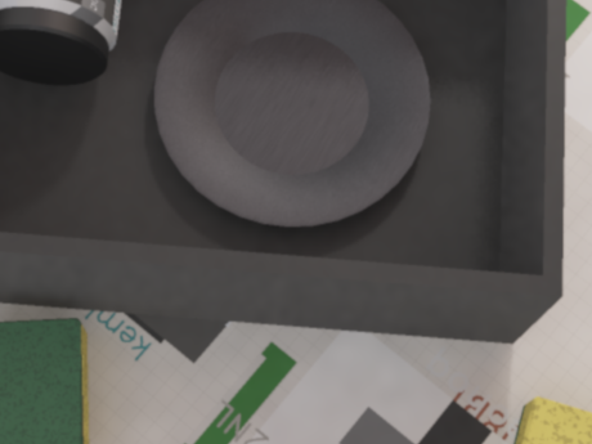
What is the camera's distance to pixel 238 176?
759mm

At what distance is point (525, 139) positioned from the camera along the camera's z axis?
0.713m

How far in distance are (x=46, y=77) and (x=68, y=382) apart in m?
0.205

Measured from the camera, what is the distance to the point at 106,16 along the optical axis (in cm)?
73.1

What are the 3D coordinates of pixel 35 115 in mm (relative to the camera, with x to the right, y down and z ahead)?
(-171, -70, 777)

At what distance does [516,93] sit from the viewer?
754mm

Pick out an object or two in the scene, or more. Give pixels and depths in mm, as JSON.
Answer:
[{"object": "sponge", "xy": [30, 406], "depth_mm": 687}, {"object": "plate", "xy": [292, 98], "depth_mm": 785}]

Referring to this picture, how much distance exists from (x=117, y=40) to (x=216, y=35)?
6.7 centimetres

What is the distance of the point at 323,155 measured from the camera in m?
0.773

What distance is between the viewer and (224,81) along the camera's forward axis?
786 millimetres

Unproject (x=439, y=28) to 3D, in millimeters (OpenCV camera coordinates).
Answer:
(97, -130, 810)

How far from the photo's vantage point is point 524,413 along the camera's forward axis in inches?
28.39

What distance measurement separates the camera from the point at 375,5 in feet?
2.612
